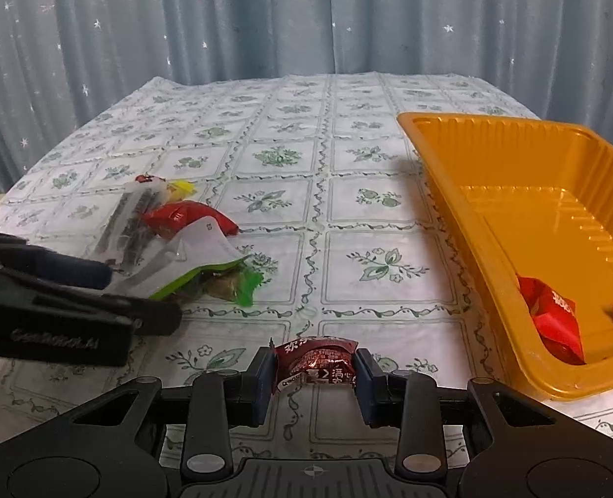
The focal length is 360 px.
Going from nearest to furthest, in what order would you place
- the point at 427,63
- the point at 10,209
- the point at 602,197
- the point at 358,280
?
the point at 358,280, the point at 602,197, the point at 10,209, the point at 427,63

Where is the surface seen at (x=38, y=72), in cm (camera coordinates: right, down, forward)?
(-75.5, -51.1, 74.7)

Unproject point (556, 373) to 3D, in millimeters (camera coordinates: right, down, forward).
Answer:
(82, 40, 96)

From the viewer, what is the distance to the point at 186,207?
25.6 centimetres

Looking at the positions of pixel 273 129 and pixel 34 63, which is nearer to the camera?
pixel 273 129

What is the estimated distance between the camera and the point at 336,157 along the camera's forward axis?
14.77 inches

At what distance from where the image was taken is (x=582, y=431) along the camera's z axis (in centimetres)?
5.3

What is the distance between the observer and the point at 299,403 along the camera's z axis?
166mm

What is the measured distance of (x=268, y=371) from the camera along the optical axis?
0.11 metres

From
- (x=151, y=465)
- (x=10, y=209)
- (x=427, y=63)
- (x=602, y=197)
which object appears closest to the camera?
(x=151, y=465)

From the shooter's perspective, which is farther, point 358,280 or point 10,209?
point 10,209

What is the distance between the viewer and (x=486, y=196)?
0.981ft

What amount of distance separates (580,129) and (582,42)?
2.062ft

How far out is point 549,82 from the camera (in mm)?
726

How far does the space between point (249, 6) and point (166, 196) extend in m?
0.67

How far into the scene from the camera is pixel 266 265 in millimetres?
250

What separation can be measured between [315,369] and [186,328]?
0.11 m

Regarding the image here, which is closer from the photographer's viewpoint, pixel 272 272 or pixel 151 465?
pixel 151 465

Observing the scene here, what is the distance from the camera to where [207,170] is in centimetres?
37.8

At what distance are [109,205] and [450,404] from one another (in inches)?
14.44

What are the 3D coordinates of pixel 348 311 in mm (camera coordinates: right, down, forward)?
(24, 36, 210)

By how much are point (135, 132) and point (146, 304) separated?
0.45 meters

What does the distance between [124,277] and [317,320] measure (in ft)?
0.49
